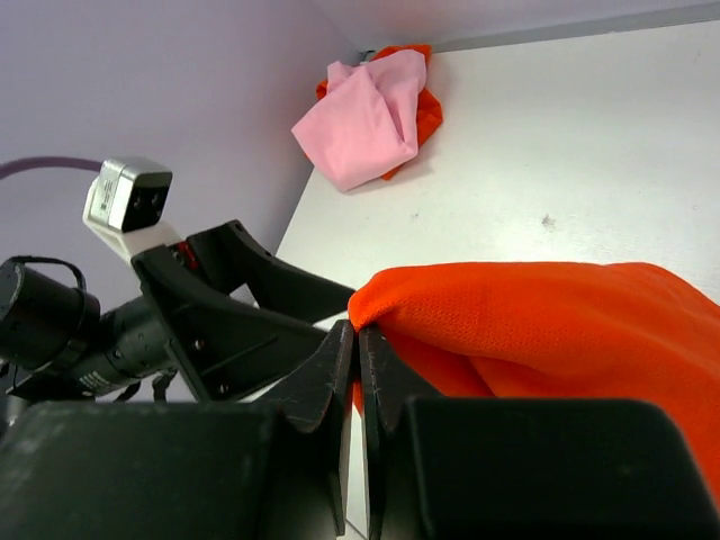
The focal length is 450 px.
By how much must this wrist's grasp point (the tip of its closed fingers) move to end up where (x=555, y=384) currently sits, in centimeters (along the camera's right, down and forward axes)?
(7.6, 2.3, 1.9)

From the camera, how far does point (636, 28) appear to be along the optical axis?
1.752 feet

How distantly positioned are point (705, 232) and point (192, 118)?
2.347ft

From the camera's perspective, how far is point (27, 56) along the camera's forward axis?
571 mm

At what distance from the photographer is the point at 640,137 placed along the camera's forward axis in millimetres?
483

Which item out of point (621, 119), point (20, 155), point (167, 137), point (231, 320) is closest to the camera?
point (231, 320)

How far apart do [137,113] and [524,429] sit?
2.535 ft

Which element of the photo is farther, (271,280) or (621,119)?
(621,119)

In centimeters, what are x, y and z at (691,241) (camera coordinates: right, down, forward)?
(32.3, -2.6, 42.1)

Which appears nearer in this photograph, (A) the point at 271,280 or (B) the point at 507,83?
(A) the point at 271,280

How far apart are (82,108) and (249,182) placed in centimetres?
28.8

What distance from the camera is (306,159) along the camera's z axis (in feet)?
2.972

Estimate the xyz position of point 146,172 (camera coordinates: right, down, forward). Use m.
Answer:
(-0.125, -0.057, 0.264)

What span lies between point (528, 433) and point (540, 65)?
0.683m

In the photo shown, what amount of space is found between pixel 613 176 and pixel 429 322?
0.442 m

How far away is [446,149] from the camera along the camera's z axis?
661 mm

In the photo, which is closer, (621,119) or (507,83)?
(621,119)

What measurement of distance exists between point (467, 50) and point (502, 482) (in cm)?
78.5

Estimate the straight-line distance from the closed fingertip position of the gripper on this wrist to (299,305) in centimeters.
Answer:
19.7

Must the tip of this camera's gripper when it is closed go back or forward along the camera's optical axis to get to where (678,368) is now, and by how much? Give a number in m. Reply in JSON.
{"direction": "forward", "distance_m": 0.022}

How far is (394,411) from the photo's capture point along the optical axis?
73mm

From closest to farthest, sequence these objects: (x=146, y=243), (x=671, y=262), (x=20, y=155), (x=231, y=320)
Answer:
(x=231, y=320), (x=146, y=243), (x=671, y=262), (x=20, y=155)

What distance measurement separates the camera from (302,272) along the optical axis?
33.8 centimetres

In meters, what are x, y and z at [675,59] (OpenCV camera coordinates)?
(0.355, -0.233, 0.487)

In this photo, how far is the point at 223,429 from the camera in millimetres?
38

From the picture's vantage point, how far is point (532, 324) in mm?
159

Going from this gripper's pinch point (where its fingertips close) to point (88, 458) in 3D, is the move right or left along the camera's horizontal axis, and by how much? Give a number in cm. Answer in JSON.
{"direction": "left", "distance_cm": 1.9}
